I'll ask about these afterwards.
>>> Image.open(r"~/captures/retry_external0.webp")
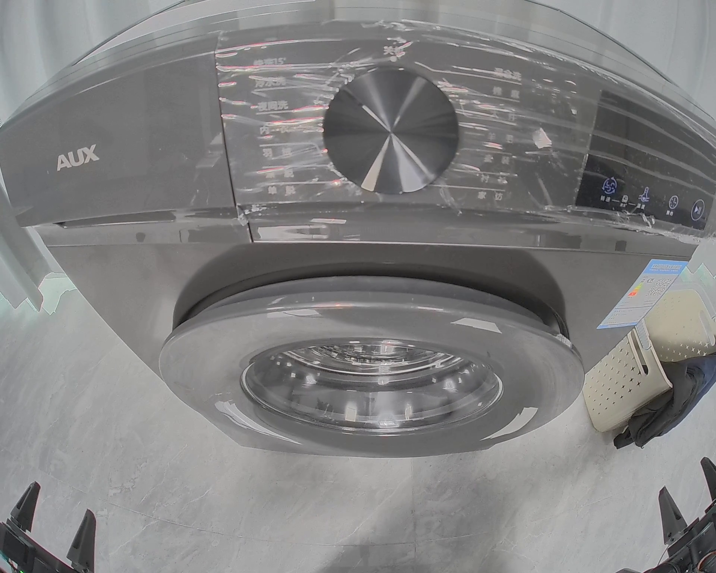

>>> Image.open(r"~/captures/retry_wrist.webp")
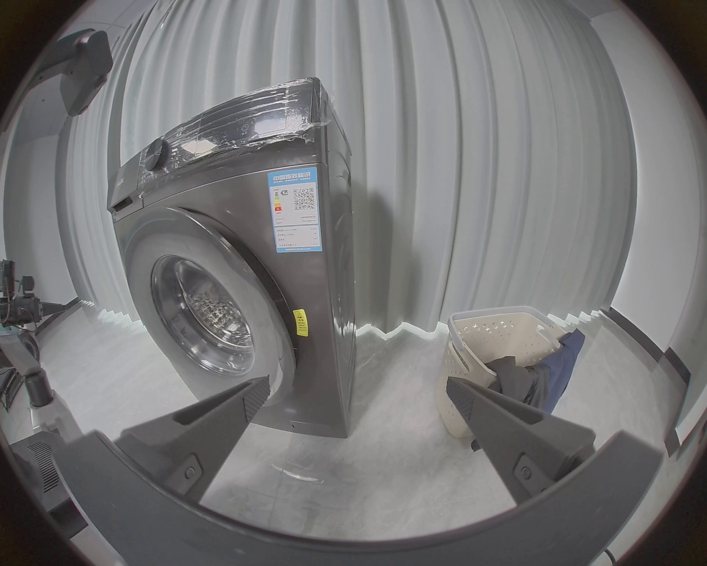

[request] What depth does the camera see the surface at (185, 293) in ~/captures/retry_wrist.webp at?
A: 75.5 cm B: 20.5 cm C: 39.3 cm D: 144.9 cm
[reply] C
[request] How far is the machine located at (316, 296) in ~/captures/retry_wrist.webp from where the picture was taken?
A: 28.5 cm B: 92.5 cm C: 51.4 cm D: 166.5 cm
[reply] A
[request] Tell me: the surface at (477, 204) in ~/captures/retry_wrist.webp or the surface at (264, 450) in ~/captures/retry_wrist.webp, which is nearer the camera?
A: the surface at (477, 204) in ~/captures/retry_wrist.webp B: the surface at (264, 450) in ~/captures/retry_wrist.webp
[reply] B
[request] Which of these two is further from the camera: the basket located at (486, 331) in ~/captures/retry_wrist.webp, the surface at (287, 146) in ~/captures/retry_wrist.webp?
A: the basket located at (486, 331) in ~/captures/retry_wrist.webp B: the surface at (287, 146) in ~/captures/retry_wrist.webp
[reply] A
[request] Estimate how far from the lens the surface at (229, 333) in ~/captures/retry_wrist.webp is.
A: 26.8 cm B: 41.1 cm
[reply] B
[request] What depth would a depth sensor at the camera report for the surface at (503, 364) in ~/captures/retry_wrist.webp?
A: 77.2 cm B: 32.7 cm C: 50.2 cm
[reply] B
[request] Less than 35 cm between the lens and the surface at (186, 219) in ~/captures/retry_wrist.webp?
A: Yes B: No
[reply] A
